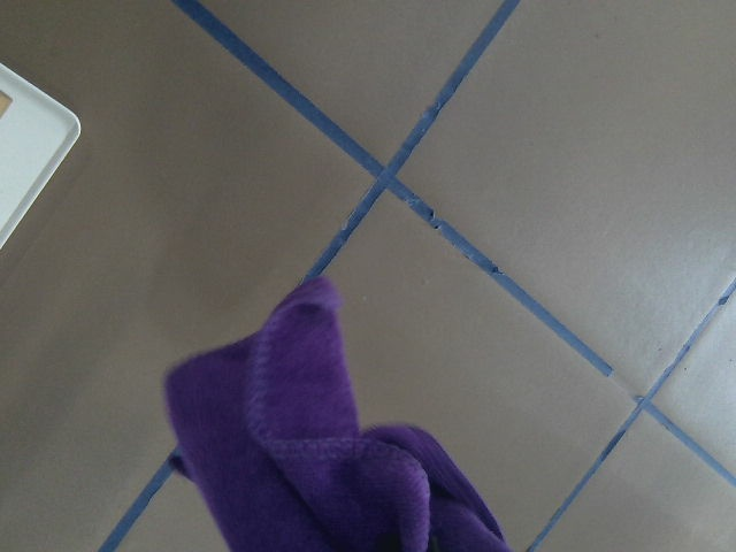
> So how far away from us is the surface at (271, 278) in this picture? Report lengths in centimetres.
Estimated at 37.6 centimetres.
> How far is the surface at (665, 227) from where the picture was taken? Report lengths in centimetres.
Somewhere near 50.6 centimetres.
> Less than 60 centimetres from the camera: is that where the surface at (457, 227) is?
yes
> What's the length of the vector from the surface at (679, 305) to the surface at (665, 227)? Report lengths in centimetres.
That's roughly 9.5 centimetres.
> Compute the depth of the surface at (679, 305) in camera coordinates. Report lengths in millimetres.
Depth: 548 millimetres.
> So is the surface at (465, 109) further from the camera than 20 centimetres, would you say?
yes
